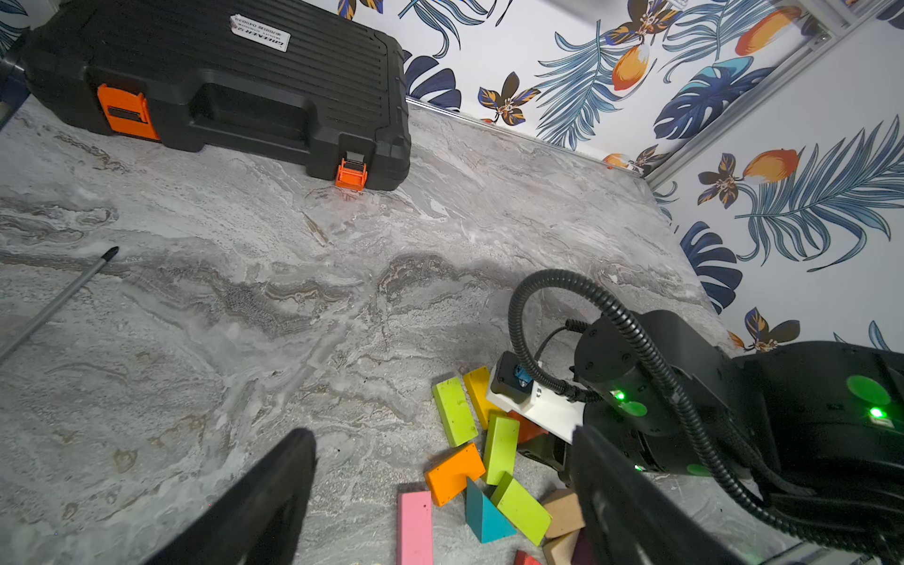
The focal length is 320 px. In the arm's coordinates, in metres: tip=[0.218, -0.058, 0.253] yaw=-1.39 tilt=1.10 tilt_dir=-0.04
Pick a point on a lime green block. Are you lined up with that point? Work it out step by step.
Lime green block: pixel (519, 507)
Where the gripper would land if lowered straight down: (335, 477)
Offset right in the image: about 0.182 m
Offset up in the image: about -0.022 m
Image right, in the arm's axes = (cos(yaw), sin(yaw)) = (cos(-1.39), sin(-1.39)) = (0.180, -0.984)
Image up, in the arm's axes = (-sin(yaw), cos(yaw)) = (0.984, 0.180)
Move = offset right * image right + offset up * image up = 0.182 * (0.180, -0.984) + (-0.022) * (0.984, 0.180) = (0.011, -0.183) m
New position = tip + move = (0.218, -0.058) + (0.011, -0.183) = (0.229, -0.241) m
Length of the move = sqrt(0.011^2 + (-0.183)^2) = 0.183 m
Lined up (within 0.02 m)? 0.183 >= 0.02, so no
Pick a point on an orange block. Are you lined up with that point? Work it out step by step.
Orange block: pixel (447, 477)
Where the gripper would land if lowered straight down: (335, 477)
Offset right in the image: about 0.105 m
Offset up in the image: about 0.001 m
Image right, in the arm's axes = (cos(yaw), sin(yaw)) = (cos(-1.39), sin(-1.39)) = (0.180, -0.984)
Image up, in the arm's axes = (-sin(yaw), cos(yaw)) = (0.984, 0.180)
Move = offset right * image right + offset up * image up = 0.105 * (0.180, -0.984) + 0.001 * (0.984, 0.180) = (0.020, -0.103) m
New position = tip + move = (0.218, -0.058) + (0.020, -0.103) = (0.238, -0.161) m
Length of the move = sqrt(0.020^2 + (-0.103)^2) = 0.105 m
Lined up (within 0.02 m)? 0.105 >= 0.02, so no
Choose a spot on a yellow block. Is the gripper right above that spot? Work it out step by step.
Yellow block: pixel (478, 377)
Where the gripper would land if lowered straight down: (335, 477)
Offset right in the image: about 0.145 m
Offset up in the image: about 0.096 m
Image right, in the arm's axes = (cos(yaw), sin(yaw)) = (cos(-1.39), sin(-1.39)) = (0.180, -0.984)
Image up, in the arm's axes = (-sin(yaw), cos(yaw)) = (0.984, 0.180)
Move = offset right * image right + offset up * image up = 0.145 * (0.180, -0.984) + 0.096 * (0.984, 0.180) = (0.121, -0.125) m
New position = tip + move = (0.218, -0.058) + (0.121, -0.125) = (0.339, -0.183) m
Length of the move = sqrt(0.121^2 + (-0.125)^2) = 0.174 m
Lined up (within 0.02 m)? 0.174 >= 0.02, so no
